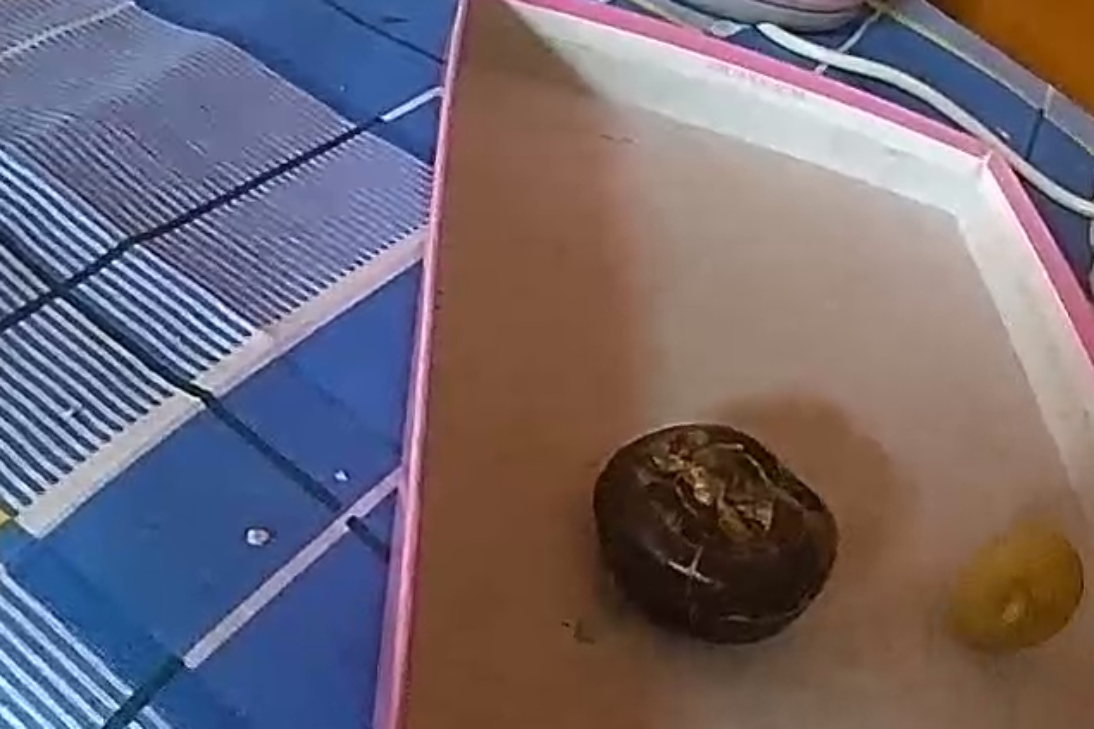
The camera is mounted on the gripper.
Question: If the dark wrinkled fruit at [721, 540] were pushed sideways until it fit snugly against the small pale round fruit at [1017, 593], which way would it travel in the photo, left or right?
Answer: Right

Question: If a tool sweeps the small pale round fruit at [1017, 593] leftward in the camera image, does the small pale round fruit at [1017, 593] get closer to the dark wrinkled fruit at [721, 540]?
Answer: Yes

